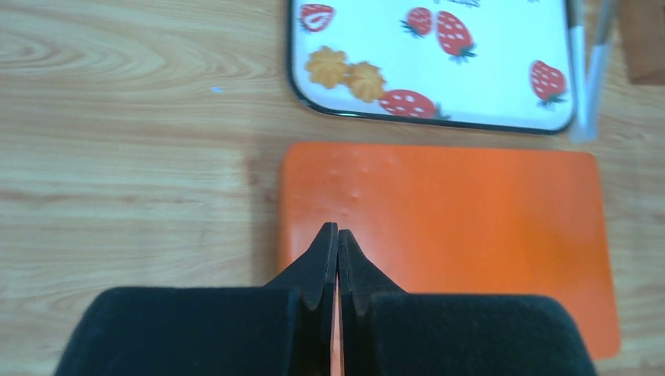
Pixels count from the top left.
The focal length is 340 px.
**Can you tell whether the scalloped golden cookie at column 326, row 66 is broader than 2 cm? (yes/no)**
yes

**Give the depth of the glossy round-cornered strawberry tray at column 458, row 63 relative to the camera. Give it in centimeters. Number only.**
38.7

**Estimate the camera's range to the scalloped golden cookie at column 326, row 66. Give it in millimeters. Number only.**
341

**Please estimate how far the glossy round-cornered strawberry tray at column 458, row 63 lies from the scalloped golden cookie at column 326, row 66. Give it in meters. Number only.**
0.158

